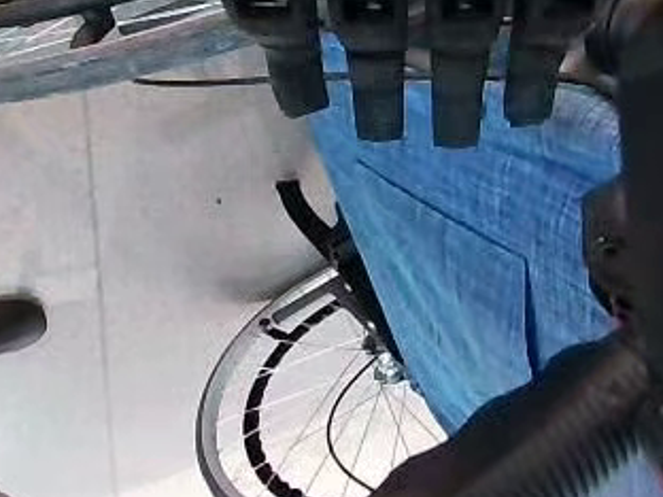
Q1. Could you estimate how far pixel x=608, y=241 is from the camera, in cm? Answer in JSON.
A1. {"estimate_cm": 13.3}

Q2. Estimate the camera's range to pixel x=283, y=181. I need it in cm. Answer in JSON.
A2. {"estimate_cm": 92.9}

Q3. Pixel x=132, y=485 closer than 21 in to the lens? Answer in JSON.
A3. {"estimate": false}

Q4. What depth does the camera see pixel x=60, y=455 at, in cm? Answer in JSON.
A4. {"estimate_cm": 93.0}

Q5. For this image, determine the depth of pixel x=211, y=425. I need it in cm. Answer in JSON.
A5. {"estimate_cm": 72.9}

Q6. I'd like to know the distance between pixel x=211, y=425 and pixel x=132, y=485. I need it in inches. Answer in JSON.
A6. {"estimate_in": 13.4}

